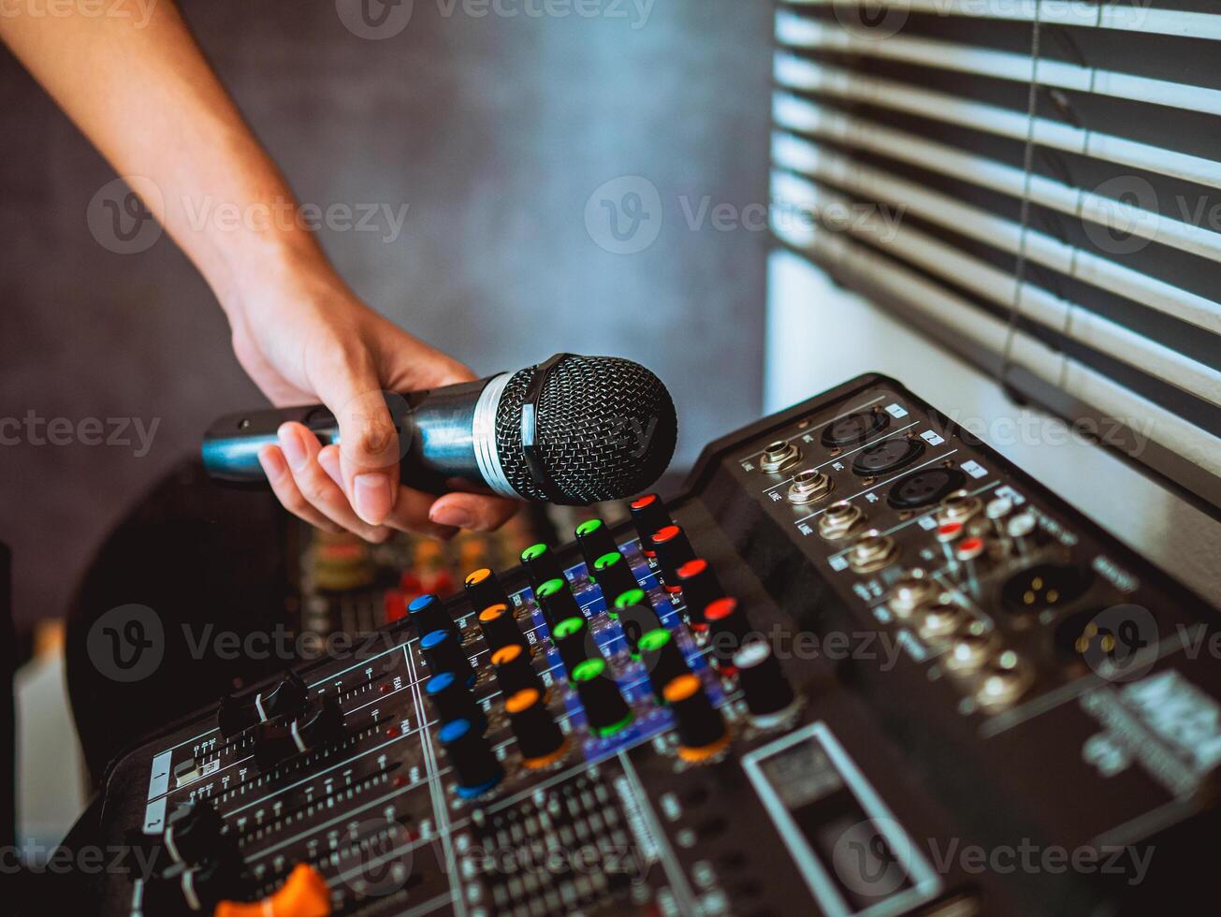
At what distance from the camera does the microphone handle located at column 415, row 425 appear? 55.9 centimetres
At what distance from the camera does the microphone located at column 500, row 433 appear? 52.3 centimetres
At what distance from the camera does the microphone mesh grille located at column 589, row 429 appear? 50.0 centimetres
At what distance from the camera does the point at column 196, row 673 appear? 60.4 centimetres
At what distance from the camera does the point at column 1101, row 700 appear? 38.5 centimetres
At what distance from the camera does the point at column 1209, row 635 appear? 39.4 centimetres
